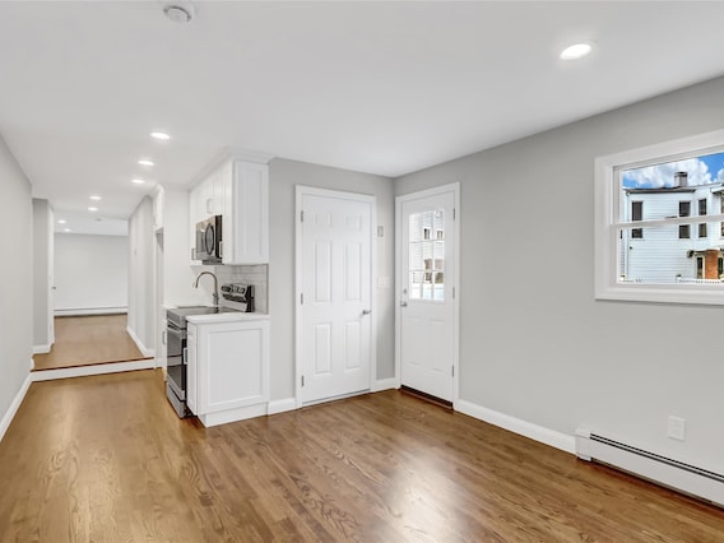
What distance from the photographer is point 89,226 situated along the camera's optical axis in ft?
33.1

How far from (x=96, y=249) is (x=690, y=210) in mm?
13203

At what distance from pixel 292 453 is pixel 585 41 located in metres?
3.12

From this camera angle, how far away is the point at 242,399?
148 inches

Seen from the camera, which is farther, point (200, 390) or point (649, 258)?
point (200, 390)

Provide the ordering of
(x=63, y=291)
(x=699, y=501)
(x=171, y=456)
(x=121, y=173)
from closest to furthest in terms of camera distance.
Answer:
1. (x=699, y=501)
2. (x=171, y=456)
3. (x=121, y=173)
4. (x=63, y=291)

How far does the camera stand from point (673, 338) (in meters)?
2.49

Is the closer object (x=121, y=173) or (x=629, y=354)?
(x=629, y=354)

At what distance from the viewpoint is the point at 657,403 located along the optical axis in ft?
8.38

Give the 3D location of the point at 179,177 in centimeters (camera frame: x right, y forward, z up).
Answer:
(-213, 489, 109)

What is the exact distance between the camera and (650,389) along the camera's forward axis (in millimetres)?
2585

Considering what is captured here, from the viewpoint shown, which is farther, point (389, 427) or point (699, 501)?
point (389, 427)

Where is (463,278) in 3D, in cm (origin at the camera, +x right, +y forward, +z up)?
(97, 392, -7)

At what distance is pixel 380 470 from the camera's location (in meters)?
2.77

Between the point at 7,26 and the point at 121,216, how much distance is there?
7000mm

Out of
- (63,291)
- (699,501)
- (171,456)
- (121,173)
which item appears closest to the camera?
(699,501)

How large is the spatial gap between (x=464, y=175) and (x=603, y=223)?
142 cm

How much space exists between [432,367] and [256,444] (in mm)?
1892

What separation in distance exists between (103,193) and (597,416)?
6.37m

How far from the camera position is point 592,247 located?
2901mm

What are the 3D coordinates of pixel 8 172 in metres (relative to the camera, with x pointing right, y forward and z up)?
(-3.13, 3.76, 0.88)

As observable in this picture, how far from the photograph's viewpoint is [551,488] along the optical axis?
2.50 m

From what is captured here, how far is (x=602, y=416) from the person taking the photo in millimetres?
2832
